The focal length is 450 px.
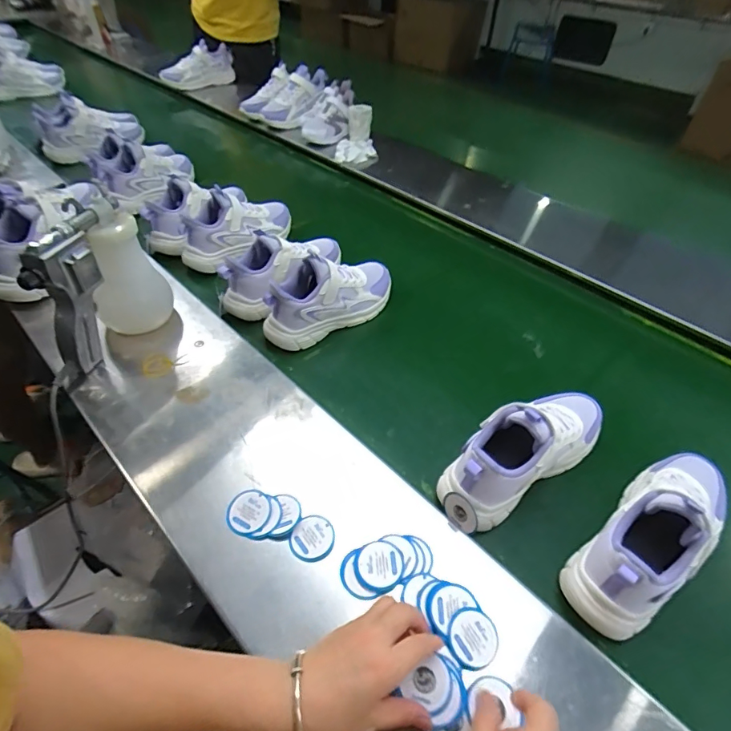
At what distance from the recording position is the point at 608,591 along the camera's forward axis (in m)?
0.43

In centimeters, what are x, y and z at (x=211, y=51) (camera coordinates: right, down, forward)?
(-49.1, -99.8, 143.7)

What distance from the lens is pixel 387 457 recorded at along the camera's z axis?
589mm

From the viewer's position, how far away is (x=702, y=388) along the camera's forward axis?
2.192 feet

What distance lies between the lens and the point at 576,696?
398 millimetres

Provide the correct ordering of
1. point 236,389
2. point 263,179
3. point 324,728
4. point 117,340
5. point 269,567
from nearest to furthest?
point 324,728 → point 269,567 → point 236,389 → point 117,340 → point 263,179

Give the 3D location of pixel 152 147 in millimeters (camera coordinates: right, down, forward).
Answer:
(-506, -520, 1074)

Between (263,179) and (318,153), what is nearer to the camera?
(318,153)

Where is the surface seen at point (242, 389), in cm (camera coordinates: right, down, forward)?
(-17.2, 3.4, 63.2)

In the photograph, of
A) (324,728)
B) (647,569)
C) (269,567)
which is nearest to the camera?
(324,728)

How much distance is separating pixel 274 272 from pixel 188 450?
317 millimetres

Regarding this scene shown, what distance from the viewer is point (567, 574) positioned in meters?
0.47

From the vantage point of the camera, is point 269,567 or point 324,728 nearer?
point 324,728

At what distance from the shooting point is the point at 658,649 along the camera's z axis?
1.447ft

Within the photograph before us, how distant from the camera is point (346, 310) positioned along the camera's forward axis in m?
0.74

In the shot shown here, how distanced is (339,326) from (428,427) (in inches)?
9.26

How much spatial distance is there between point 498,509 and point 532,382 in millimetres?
238

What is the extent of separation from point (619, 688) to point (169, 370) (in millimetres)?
621

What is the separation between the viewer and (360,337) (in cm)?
75.8

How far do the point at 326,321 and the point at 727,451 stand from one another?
0.58 metres

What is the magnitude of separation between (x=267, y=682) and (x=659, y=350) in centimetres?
72.1

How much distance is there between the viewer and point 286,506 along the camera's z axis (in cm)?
50.1

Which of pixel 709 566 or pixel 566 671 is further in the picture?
pixel 709 566
